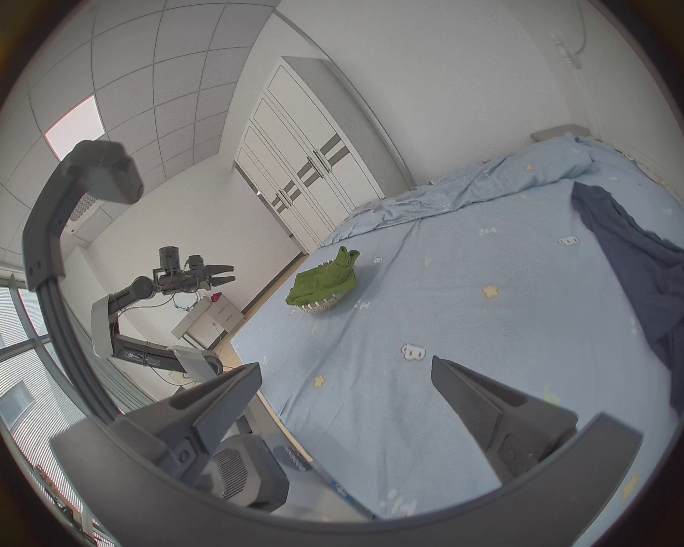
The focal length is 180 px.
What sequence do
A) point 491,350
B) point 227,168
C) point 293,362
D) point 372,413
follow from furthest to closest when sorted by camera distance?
1. point 227,168
2. point 293,362
3. point 372,413
4. point 491,350

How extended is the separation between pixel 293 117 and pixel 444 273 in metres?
1.738

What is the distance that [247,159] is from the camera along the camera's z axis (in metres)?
1.968

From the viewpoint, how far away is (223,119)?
2.224 meters

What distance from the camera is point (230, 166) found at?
313.1cm

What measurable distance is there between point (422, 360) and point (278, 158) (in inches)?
84.30

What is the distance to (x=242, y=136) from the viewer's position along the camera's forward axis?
1.708 meters

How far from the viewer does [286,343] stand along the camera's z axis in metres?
0.625

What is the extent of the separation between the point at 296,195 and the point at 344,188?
702mm

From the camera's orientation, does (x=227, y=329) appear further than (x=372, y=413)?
Yes

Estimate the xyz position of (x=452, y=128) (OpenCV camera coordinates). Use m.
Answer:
(0.907, -1.185, 1.110)

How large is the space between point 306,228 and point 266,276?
168.3 centimetres

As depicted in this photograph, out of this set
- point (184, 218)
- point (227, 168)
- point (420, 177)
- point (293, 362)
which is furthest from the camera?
point (227, 168)

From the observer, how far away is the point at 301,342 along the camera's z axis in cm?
57.8

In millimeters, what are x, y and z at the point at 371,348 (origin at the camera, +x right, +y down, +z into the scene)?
(68, 168, 397)

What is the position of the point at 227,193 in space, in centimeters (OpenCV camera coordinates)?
(-225.2, -159.9, 313.3)

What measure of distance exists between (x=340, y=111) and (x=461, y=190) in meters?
1.229

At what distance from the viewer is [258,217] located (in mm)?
3490

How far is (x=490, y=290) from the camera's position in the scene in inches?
12.25

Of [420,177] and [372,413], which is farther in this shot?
[420,177]

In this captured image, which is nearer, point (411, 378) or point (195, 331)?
point (411, 378)

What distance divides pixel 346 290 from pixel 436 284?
0.283m

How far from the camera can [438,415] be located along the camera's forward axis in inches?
8.28
